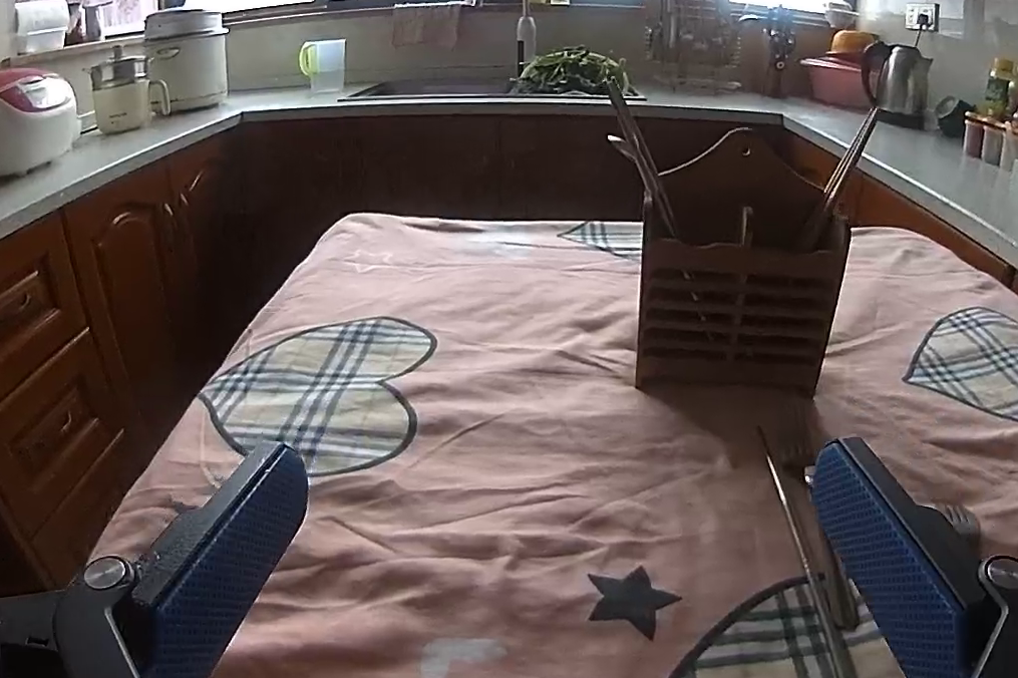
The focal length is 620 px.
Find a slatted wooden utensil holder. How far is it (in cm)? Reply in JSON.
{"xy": [725, 310], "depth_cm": 42.3}
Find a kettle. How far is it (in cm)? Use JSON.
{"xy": [898, 93], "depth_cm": 145.2}
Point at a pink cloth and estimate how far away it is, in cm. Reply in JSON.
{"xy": [424, 614], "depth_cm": 25.8}
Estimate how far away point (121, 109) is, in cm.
125.3
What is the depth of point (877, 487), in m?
0.088
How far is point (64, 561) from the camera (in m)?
0.756
